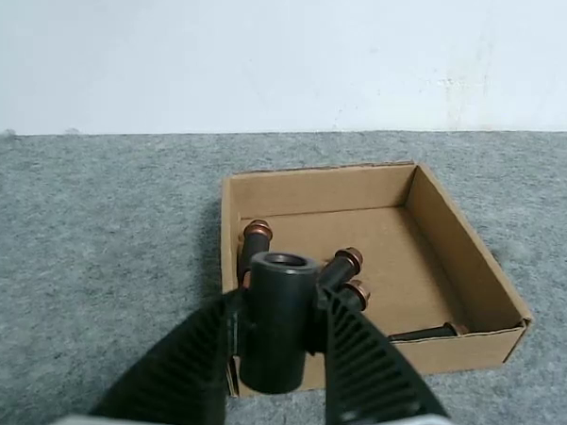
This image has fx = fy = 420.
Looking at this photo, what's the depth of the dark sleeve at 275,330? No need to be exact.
0.12 meters
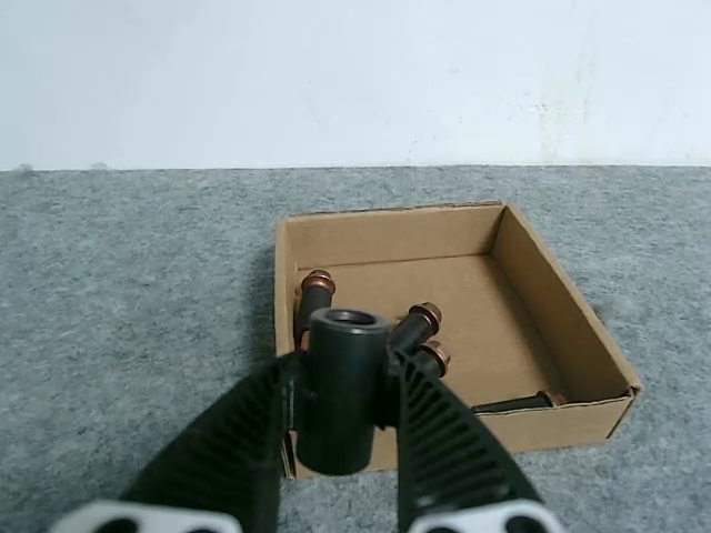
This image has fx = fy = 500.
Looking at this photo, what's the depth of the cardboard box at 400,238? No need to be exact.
0.33 meters
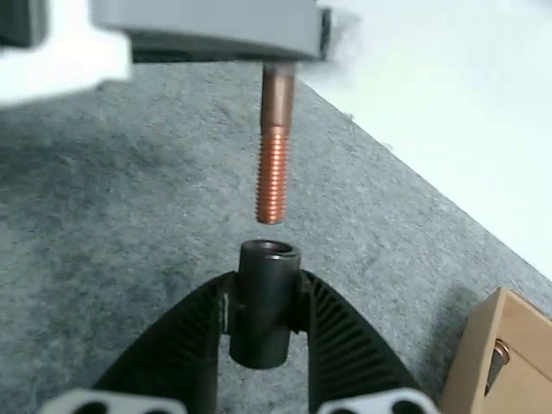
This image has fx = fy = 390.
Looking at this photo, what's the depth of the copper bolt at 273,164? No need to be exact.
0.11 meters
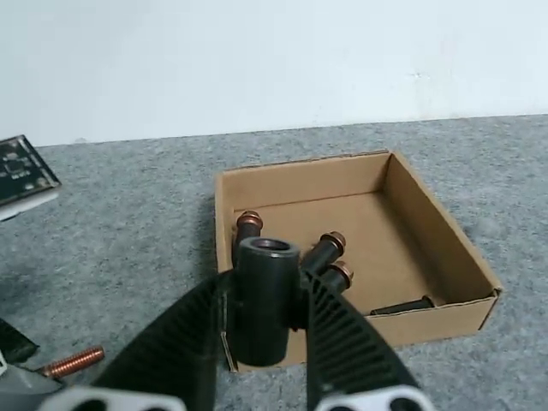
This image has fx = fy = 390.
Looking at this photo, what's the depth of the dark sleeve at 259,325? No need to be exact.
0.12 meters
